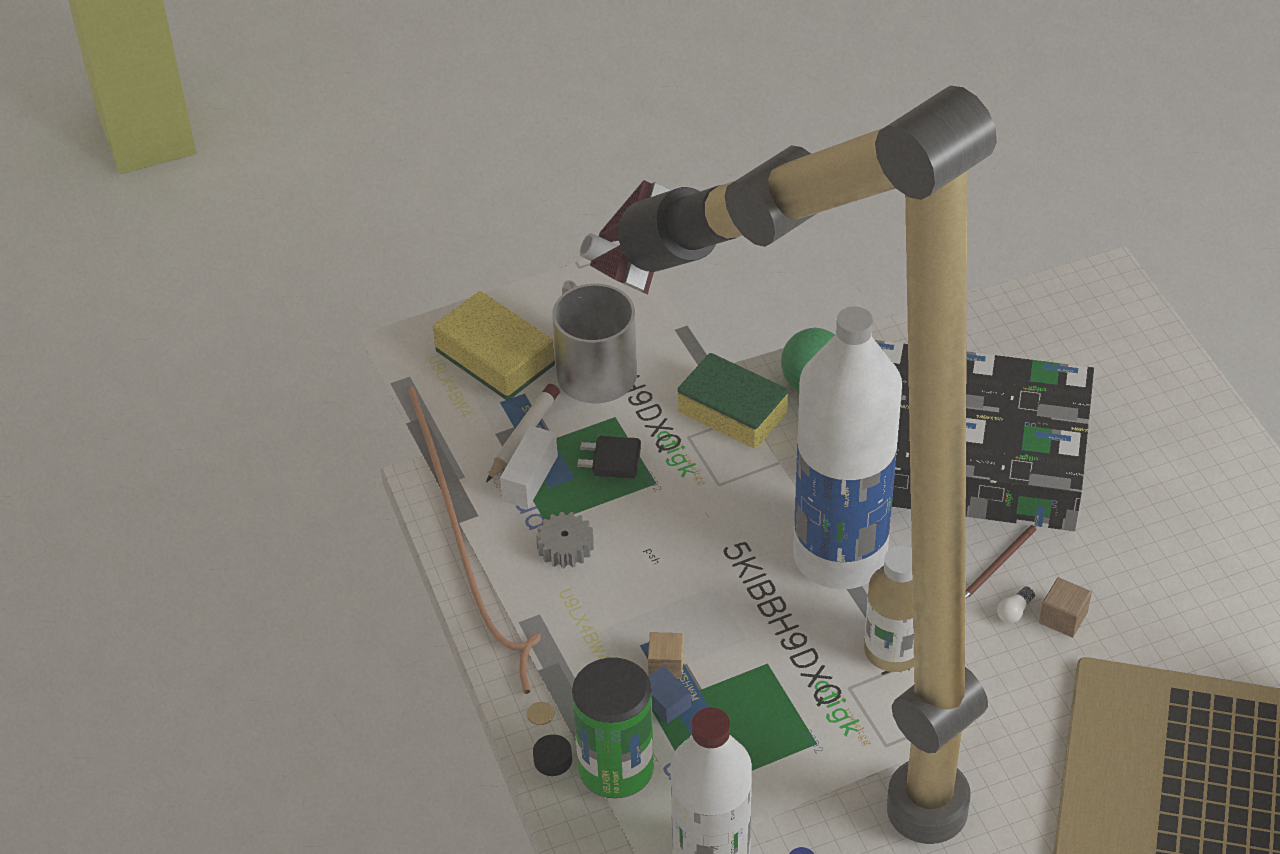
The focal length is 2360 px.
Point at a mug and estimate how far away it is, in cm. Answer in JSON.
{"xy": [594, 342], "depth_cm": 227.6}
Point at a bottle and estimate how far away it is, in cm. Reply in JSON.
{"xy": [891, 613], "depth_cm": 205.2}
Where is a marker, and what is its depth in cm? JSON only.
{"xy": [523, 427], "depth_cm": 230.2}
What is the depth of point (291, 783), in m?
3.010
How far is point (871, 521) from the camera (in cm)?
211.4
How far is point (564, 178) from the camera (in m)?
3.763
